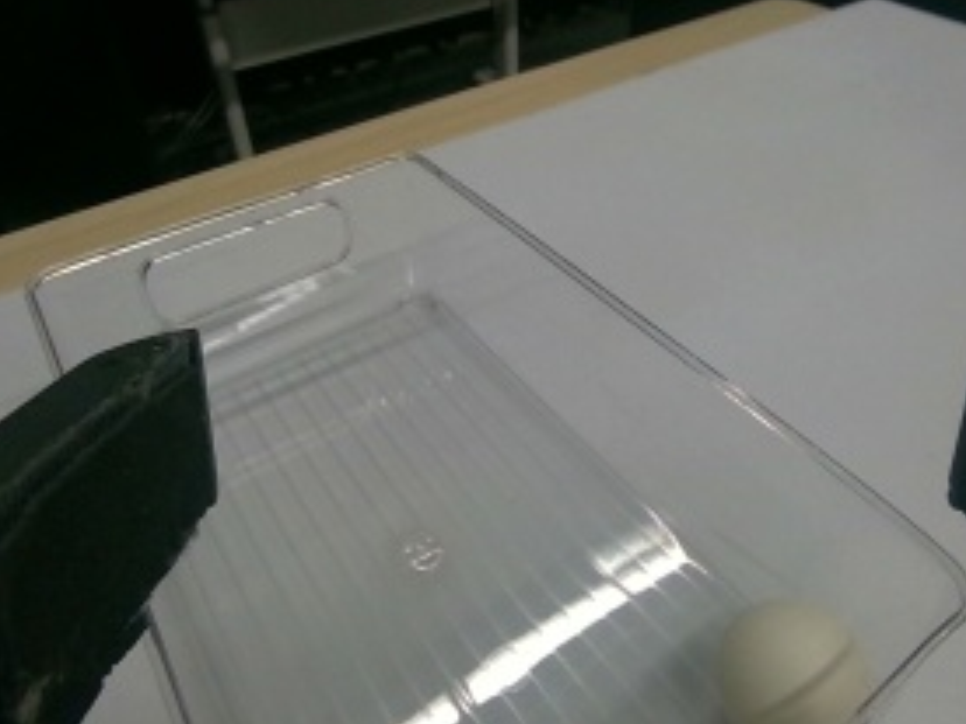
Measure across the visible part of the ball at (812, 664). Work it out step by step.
Physical size ≈ 3.7 cm
Endpoints: (719, 664), (866, 664)
Size in pixels = 866 - 719 = 147 px
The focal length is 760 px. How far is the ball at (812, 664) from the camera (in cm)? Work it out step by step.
Distance from the camera = focal length · physical size / size in pixels = 760 · 3.7 / 147 = 19.1 cm
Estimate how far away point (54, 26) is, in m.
1.225
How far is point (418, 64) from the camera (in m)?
2.261
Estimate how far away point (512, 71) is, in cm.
202.8
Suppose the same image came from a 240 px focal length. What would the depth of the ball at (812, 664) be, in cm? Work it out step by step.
Distance from the camera = focal length · physical size / size in pixels = 240 · 3.7 / 147 = 6.0 cm
